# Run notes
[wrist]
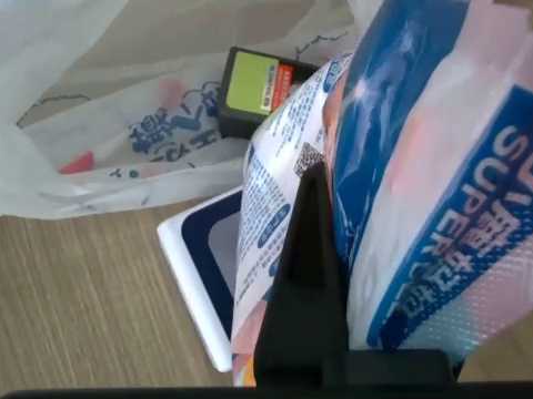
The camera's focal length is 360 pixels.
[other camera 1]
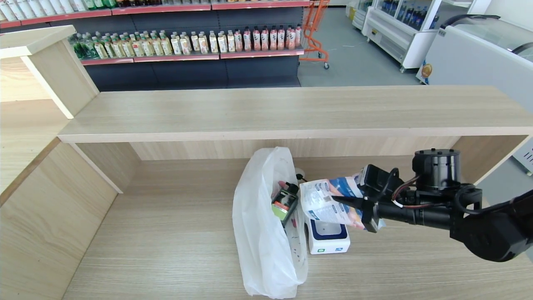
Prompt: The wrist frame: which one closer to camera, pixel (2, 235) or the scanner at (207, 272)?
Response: the scanner at (207, 272)

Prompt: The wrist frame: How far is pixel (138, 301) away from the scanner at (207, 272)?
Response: 8 cm

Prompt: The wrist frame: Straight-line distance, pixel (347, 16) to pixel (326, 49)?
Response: 4 cm

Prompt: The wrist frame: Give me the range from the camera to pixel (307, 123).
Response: 12 cm

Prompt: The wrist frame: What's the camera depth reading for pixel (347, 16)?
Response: 29 cm

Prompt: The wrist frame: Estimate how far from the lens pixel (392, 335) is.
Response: 7 cm

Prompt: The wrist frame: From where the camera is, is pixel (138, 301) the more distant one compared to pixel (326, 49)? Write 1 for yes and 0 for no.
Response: 0

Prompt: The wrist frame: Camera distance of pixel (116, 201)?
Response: 25 cm

